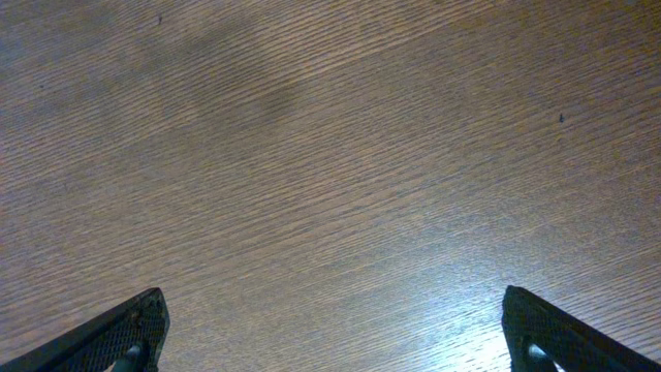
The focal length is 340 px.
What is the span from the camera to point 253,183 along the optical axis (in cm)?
21.3

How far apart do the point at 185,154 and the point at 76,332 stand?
15.7 cm

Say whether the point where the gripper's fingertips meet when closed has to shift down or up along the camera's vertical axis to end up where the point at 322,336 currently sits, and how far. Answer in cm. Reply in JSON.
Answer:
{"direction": "down", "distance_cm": 6.2}

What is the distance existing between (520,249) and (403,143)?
0.100 metres

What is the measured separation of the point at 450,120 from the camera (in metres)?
0.211

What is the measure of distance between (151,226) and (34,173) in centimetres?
8.4

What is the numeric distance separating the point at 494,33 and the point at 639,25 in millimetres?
90

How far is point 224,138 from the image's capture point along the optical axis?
21.3 cm

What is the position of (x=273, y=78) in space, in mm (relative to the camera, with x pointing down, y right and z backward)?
(-67, -34, -212)

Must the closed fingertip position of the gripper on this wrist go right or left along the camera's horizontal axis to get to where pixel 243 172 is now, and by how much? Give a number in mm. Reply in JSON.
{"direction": "left", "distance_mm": 53}

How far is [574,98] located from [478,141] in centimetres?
6.6

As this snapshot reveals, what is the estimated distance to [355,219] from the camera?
0.213 meters

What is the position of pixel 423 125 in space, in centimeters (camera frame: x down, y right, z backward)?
(-3.7, 6.1, -21.1)

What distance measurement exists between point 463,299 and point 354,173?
10.6 cm

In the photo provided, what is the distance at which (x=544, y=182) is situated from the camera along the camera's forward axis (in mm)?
210

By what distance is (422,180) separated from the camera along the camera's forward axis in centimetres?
21.2

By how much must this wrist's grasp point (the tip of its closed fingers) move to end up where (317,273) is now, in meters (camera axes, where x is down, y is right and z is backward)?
(0.022, -0.006, -0.119)

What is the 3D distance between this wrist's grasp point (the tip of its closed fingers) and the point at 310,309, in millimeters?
128

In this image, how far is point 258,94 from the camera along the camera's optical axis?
0.212 m

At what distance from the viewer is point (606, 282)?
211 millimetres

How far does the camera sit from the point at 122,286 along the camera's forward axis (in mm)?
216

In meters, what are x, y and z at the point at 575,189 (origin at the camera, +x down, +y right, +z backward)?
(0.003, 0.157, -0.210)
